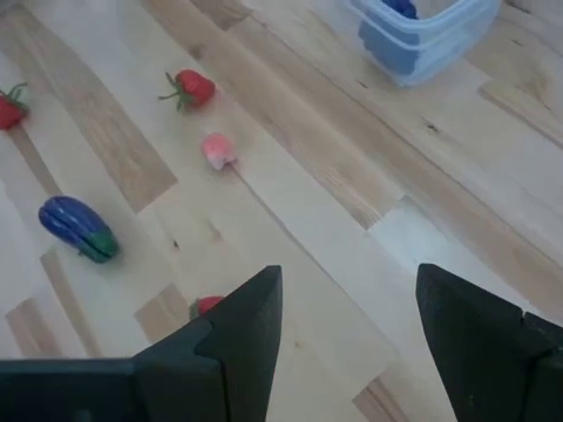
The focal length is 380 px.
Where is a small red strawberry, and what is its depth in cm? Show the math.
Pixel: (6, 110)
Edge pixels: (3, 92), (8, 127)
Span in pixels = sqrt((8 - 3)^2 + (127 - 92)^2) = 35 px
Real span: about 3.4 cm
Distance from the camera = focal length * real span / span in pixels = 380 * 3.4 / 35 = 36.9 cm
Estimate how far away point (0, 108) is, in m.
0.370
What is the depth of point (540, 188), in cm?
28.5
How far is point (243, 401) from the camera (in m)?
0.068
